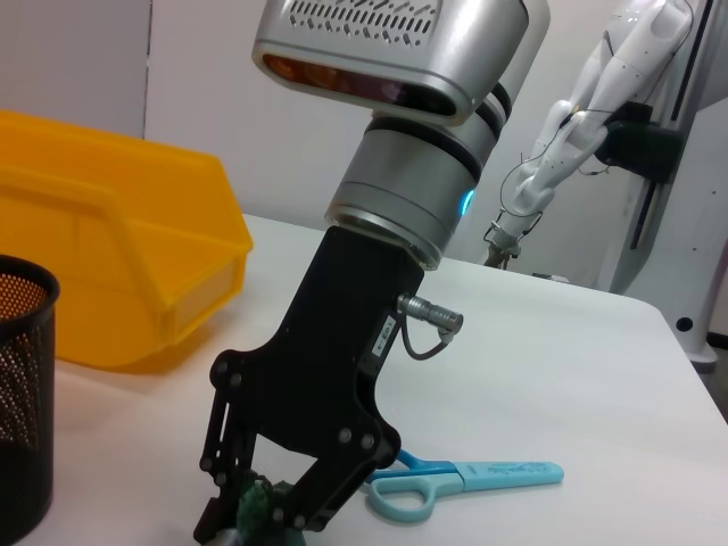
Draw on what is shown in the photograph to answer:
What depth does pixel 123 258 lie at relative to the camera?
0.389m

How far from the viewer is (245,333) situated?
1.678ft

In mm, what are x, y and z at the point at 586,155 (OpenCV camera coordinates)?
(590, -311, 1792)

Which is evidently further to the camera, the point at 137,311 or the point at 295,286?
the point at 295,286

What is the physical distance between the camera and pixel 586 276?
2295 mm

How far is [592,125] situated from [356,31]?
1671 millimetres

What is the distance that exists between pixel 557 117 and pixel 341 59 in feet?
5.995

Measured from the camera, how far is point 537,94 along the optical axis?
2.353m

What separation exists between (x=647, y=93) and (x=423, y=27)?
1.784 metres

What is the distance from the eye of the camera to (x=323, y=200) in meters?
0.825

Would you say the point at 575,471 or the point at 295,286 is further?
the point at 295,286

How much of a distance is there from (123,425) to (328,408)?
0.554 feet

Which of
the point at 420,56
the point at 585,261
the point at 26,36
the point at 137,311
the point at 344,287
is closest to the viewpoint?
the point at 420,56

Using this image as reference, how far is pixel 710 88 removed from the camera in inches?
69.67

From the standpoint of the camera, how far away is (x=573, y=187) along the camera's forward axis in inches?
88.20

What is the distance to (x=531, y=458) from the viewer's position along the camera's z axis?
0.416m

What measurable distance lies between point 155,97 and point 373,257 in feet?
2.044

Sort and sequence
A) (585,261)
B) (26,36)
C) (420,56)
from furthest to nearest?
(585,261), (26,36), (420,56)

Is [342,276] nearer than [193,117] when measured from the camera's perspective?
Yes

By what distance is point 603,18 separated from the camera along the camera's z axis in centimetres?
223.6

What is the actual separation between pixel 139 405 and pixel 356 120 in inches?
18.72

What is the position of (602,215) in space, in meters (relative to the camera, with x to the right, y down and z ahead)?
(0.787, -0.194, 2.232)

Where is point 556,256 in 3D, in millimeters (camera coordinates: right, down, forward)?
(666, -65, 2313)
